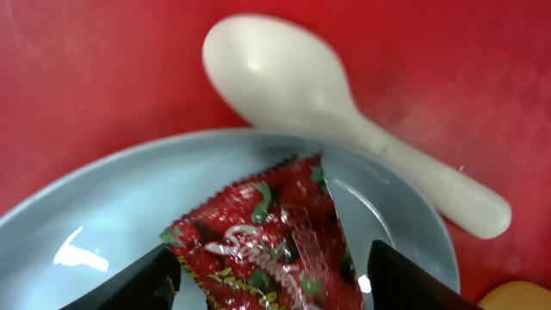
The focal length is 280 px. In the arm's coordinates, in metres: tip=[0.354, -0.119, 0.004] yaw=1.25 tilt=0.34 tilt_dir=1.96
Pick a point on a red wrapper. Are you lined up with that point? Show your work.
Red wrapper: at (256, 244)
Going straight down, the gripper lands at: (273, 254)
Gap right in the image ~ -0.007 m
Gap up in the image ~ 0.007 m
Image right, in the arm's axes = (cos(yaw), sin(yaw)) = (cos(1.25), sin(1.25)) = (0.315, 0.949)
Image up, in the arm's axes = (-sin(yaw), cos(yaw)) = (-0.949, 0.315)
Move = gap right * image right + gap up * image up = -0.007 * (0.315, 0.949) + 0.007 * (-0.949, 0.315) = (-0.009, -0.004) m
Goal = tip + move = (0.354, -0.119) + (-0.009, -0.004) = (0.345, -0.123) m
Distance to move = sqrt((-0.009)**2 + (-0.004)**2) = 0.010 m
Lined up (within 0.02 m)? 0.010 < 0.02, so yes
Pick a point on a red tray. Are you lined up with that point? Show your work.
Red tray: at (106, 89)
Going straight down, the gripper lands at: (273, 254)
Gap right in the image ~ -0.049 m
Gap up in the image ~ 0.053 m
Image right, in the arm's axes = (cos(yaw), sin(yaw)) = (cos(1.25), sin(1.25)) = (0.315, 0.949)
Image up, in the arm's axes = (-sin(yaw), cos(yaw)) = (-0.949, 0.315)
Move = gap right * image right + gap up * image up = -0.049 * (0.315, 0.949) + 0.053 * (-0.949, 0.315) = (-0.066, -0.030) m
Goal = tip + move = (0.354, -0.119) + (-0.066, -0.030) = (0.288, -0.149) m
Distance to move = sqrt((-0.066)**2 + (-0.030)**2) = 0.072 m
Lined up (within 0.02 m)? 0.072 >= 0.02, so no
